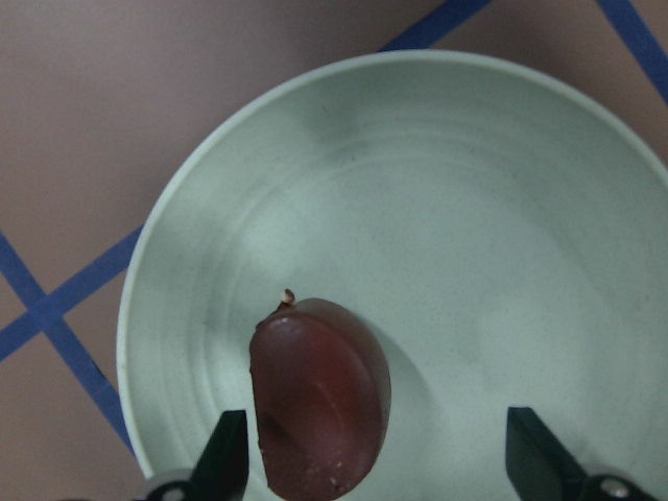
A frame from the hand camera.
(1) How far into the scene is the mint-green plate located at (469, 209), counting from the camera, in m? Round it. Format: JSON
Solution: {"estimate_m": 0.18}
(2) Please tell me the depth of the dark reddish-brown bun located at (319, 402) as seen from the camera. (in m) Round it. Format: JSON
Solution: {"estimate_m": 0.14}
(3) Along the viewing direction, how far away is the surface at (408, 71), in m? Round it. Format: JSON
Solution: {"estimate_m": 0.15}
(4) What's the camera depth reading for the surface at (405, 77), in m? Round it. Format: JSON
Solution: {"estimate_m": 0.16}
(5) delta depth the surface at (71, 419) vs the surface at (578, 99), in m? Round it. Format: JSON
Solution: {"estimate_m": 0.04}
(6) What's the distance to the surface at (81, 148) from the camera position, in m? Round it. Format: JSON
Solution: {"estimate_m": 0.18}
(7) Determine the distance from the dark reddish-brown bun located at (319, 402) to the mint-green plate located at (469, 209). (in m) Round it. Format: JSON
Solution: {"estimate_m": 0.09}
